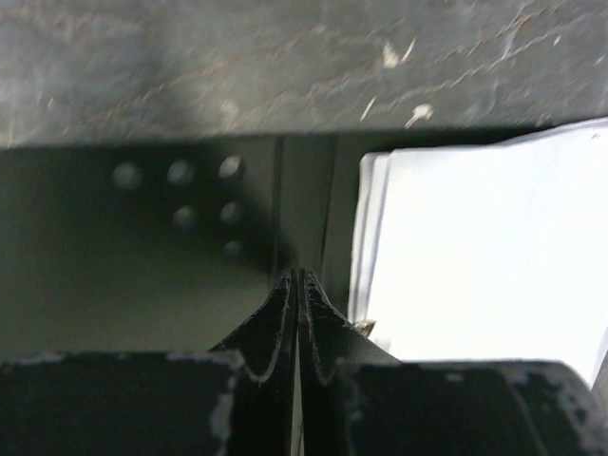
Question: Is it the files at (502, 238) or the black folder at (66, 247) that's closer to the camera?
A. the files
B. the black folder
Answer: B. the black folder

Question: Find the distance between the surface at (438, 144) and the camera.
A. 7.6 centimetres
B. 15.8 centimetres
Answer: B. 15.8 centimetres

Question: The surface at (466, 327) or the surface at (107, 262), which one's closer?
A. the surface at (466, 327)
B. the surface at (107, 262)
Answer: B. the surface at (107, 262)

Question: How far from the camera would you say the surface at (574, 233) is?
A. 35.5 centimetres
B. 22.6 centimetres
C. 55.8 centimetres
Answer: B. 22.6 centimetres

